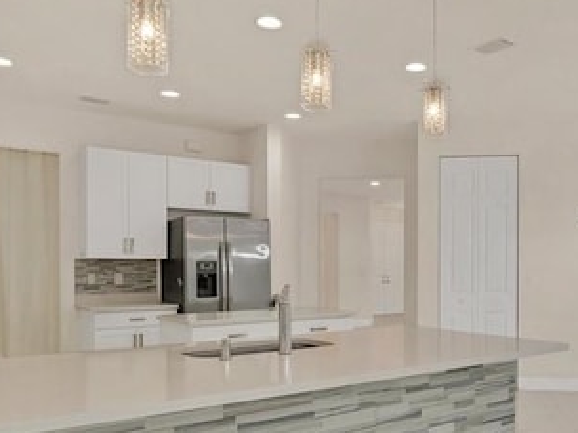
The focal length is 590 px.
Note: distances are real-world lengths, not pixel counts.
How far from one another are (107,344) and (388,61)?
10.6 feet

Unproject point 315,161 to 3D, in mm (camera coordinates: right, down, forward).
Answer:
(333, -612, 6834)

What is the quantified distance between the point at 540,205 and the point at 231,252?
2988mm

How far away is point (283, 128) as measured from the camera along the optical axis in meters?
6.26

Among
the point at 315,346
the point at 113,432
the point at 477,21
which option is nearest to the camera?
the point at 113,432

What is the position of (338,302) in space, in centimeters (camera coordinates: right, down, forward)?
(88, 149, 1006)

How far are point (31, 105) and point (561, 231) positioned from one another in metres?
4.92

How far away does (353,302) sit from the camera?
1037cm

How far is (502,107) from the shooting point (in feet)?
17.3

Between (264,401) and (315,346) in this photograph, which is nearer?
(264,401)

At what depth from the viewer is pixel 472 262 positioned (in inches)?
221

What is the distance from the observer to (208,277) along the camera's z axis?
17.8 ft

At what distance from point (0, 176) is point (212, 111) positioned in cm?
186

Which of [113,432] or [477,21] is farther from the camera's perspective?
[477,21]

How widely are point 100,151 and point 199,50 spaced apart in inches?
71.0

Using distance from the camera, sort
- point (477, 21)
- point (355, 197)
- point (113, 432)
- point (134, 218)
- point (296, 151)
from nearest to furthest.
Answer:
point (113, 432), point (477, 21), point (134, 218), point (296, 151), point (355, 197)

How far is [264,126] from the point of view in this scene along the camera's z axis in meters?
6.15

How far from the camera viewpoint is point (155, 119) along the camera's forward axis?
6.08m

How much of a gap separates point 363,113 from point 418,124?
650mm

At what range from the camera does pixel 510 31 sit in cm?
353

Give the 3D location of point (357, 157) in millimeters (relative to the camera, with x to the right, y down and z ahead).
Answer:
(806, -660, 6779)

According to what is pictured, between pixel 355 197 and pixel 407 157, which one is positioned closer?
pixel 407 157

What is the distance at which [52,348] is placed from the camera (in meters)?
5.55
